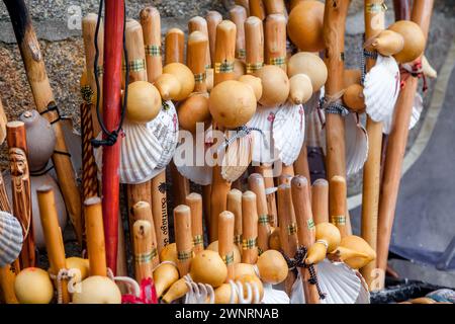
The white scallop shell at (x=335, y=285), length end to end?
I'd guess 0.11 m.

